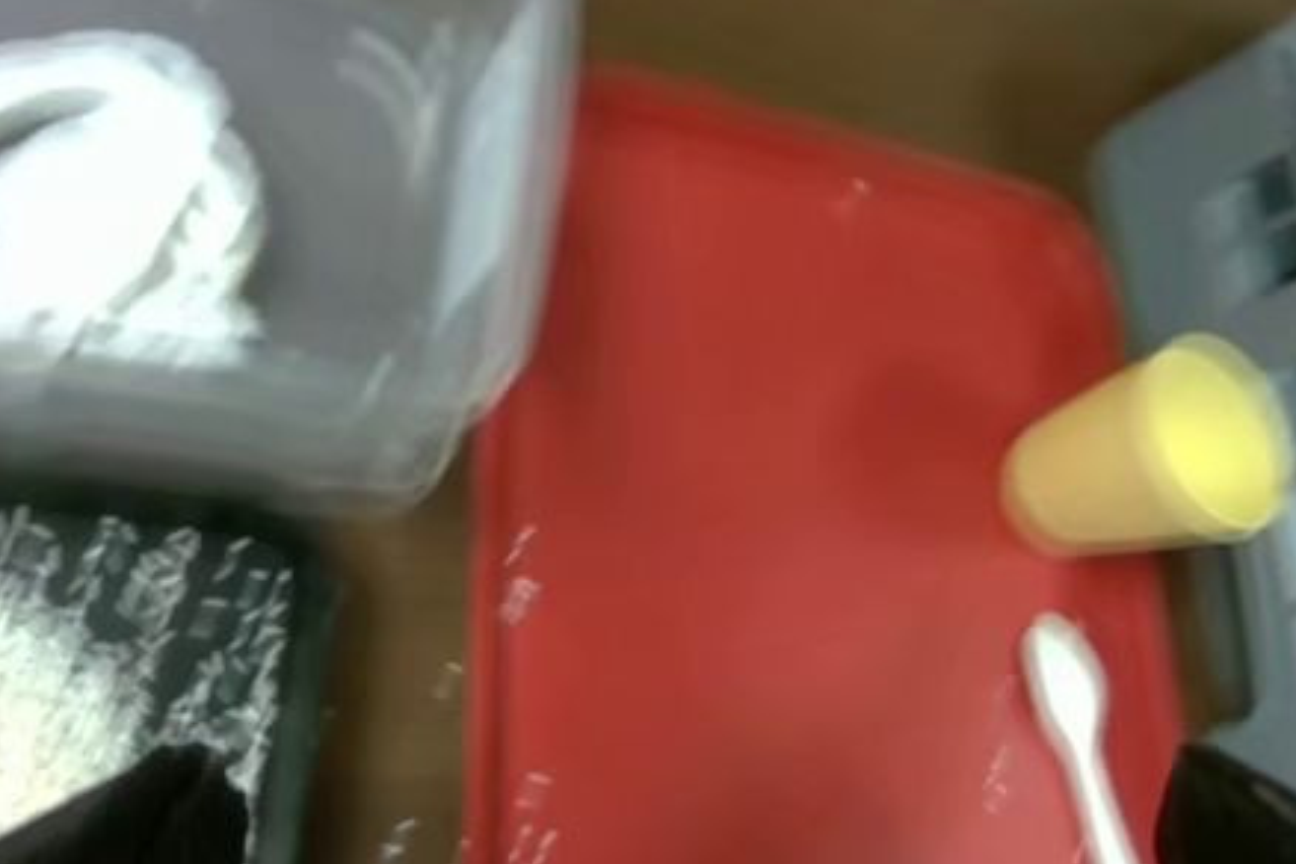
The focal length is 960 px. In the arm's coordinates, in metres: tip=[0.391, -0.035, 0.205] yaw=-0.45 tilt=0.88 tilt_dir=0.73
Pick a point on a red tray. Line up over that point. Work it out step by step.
Red tray: pixel (773, 806)
Spot straight below the gripper: (385, 785)
Gap right in the picture ≈ 0.128 m
Gap up in the picture ≈ -0.005 m
Picture right, in the arm's axes = (cos(yaw), sin(yaw)) = (cos(-0.45), sin(-0.45)) = (0.900, -0.435)
Picture up, in the arm's axes = (-sin(yaw), cos(yaw)) = (0.435, 0.900)
Move = gap right × picture right + gap up × picture up = 0.128 × (0.900, -0.435) + (-0.005) × (0.435, 0.900) = (0.113, -0.060) m
Goal = tip + move = (0.391, -0.035) + (0.113, -0.060) = (0.504, -0.095) m
Distance to move = √(0.113² + (-0.060)²) = 0.128 m
Already lined up (within 0.02 m)? 0.128 ≥ 0.02, so no
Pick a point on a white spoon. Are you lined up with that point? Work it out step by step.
White spoon: pixel (1057, 655)
Spot straight below the gripper: (385, 785)
Gap right in the picture ≈ 0.258 m
Gap up in the picture ≈ 0.054 m
Picture right, in the arm's axes = (cos(yaw), sin(yaw)) = (cos(-0.45), sin(-0.45)) = (0.900, -0.435)
Picture up, in the arm's axes = (-sin(yaw), cos(yaw)) = (0.435, 0.900)
Move = gap right × picture right + gap up × picture up = 0.258 × (0.900, -0.435) + 0.054 × (0.435, 0.900) = (0.256, -0.064) m
Goal = tip + move = (0.391, -0.035) + (0.256, -0.064) = (0.647, -0.099) m
Distance to move = √(0.256² + (-0.064)²) = 0.264 m
Lined up (within 0.02 m)? 0.264 ≥ 0.02, so no
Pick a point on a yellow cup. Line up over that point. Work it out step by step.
Yellow cup: pixel (1149, 468)
Spot straight below the gripper: (385, 785)
Gap right in the picture ≈ 0.227 m
Gap up in the picture ≈ 0.105 m
Picture right, in the arm's axes = (cos(yaw), sin(yaw)) = (cos(-0.45), sin(-0.45)) = (0.900, -0.435)
Picture up, in the arm's axes = (-sin(yaw), cos(yaw)) = (0.435, 0.900)
Move = gap right × picture right + gap up × picture up = 0.227 × (0.900, -0.435) + 0.105 × (0.435, 0.900) = (0.250, -0.004) m
Goal = tip + move = (0.391, -0.035) + (0.250, -0.004) = (0.641, -0.039) m
Distance to move = √(0.250² + (-0.004)²) = 0.250 m
Already lined up (within 0.02 m)? 0.250 ≥ 0.02, so no
